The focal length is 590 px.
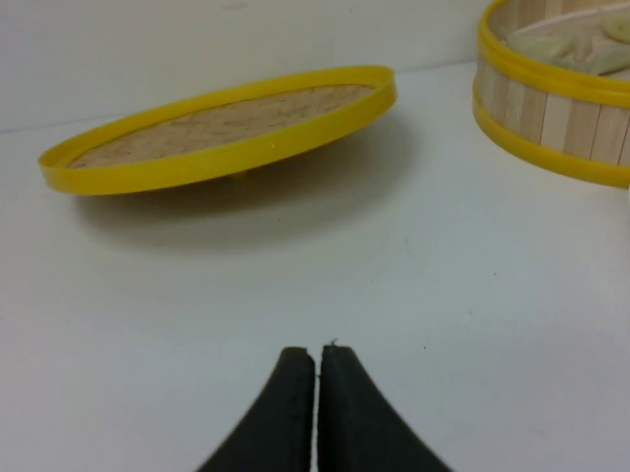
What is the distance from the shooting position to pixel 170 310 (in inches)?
13.54

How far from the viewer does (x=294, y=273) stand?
36.2cm

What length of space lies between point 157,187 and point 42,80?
11.59 inches

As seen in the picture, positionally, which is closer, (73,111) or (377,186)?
(377,186)

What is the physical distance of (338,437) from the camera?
0.08m

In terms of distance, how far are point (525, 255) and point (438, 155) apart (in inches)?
4.89

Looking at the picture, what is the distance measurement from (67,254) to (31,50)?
0.774 ft

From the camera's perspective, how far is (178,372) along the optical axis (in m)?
0.31

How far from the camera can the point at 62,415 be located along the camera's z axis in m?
0.29

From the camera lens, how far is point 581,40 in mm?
512

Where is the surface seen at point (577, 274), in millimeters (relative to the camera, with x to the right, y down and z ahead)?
(150, 22, 344)

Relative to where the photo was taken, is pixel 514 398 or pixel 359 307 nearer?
pixel 514 398

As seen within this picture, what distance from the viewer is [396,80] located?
22.25 inches

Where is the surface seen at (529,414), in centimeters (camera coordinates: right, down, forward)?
(9.9, 8.3, 27.7)

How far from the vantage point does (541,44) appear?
0.50 m

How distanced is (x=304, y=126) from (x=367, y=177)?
0.389ft

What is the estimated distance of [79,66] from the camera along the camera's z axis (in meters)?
0.54

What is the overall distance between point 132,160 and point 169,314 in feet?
0.52

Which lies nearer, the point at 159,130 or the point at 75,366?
the point at 75,366

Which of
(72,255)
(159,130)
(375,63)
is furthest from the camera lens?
(375,63)

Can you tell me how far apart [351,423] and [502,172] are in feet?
1.23

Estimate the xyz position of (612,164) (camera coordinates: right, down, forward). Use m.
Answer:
(0.194, -0.046, 0.392)

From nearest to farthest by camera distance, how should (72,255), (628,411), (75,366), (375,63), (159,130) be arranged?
(628,411), (75,366), (72,255), (159,130), (375,63)
